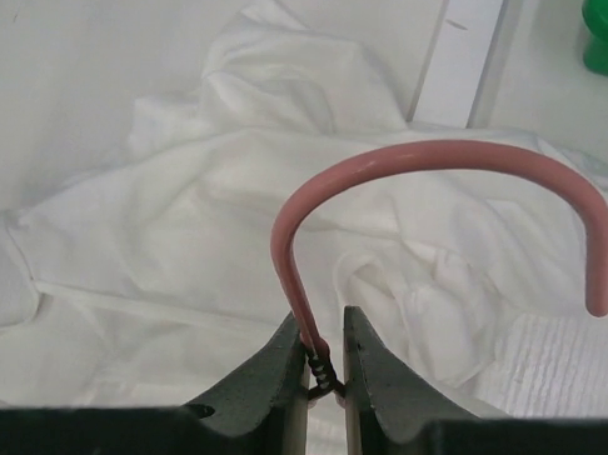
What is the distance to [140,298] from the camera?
299 mm

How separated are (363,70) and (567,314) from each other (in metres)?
0.171

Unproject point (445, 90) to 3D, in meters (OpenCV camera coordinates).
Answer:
(0.077, -0.074, 0.264)

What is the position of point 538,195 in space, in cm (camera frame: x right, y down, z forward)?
(11.2, -1.5, 22.7)

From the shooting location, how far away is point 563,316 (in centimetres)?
24.4

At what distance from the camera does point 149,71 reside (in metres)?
0.331

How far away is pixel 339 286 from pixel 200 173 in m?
0.102

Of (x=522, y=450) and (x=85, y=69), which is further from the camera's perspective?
(x=85, y=69)

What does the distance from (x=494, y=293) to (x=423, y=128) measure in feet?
0.310

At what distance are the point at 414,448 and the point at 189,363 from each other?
26.5 cm

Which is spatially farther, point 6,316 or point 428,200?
point 6,316

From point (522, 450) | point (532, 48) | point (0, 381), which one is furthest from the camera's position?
point (0, 381)

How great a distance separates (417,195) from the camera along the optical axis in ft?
0.746

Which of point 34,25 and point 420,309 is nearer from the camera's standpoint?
point 420,309

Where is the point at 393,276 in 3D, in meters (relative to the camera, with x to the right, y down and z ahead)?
(0.044, 0.024, 0.238)

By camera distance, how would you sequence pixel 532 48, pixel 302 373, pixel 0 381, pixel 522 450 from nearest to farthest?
pixel 522 450
pixel 302 373
pixel 532 48
pixel 0 381

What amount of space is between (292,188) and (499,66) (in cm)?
13.9

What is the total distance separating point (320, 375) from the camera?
0.122m

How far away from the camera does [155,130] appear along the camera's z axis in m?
0.309

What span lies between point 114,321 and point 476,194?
22.1cm

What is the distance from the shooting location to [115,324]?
301 mm

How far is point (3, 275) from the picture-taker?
0.327 metres

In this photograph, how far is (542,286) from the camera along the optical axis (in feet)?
0.750
